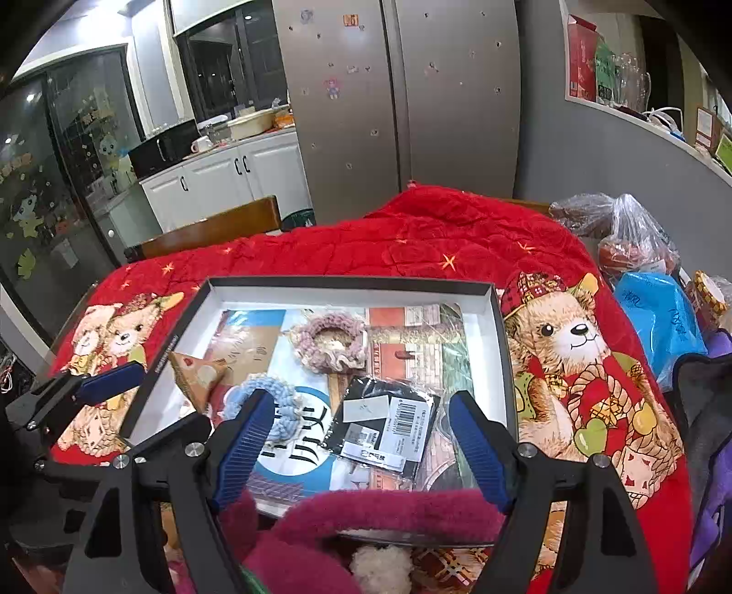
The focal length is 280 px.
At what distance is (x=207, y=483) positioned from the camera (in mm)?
61

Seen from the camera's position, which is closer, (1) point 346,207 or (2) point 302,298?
(2) point 302,298

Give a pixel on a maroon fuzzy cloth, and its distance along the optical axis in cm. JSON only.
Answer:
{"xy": [388, 512], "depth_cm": 11.8}

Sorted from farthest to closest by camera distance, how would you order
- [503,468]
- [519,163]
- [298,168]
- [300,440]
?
1. [298,168]
2. [519,163]
3. [300,440]
4. [503,468]

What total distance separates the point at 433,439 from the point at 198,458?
0.154 m

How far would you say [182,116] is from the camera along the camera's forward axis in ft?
4.329

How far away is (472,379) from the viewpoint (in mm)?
203

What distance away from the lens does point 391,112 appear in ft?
2.693

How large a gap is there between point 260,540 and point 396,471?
0.098m

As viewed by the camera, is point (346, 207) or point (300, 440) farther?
point (346, 207)

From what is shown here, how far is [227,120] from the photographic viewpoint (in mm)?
1399

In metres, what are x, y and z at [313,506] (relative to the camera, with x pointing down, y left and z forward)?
(0.096, 0.024, 0.117)

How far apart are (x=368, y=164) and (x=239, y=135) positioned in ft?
3.000

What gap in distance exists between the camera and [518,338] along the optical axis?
0.230 m

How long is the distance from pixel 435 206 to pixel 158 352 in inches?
15.19

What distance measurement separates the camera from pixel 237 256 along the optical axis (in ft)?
1.224

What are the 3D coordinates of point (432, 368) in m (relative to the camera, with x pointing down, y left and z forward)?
(0.042, -0.057, 0.217)

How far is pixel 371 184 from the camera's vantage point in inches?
41.46
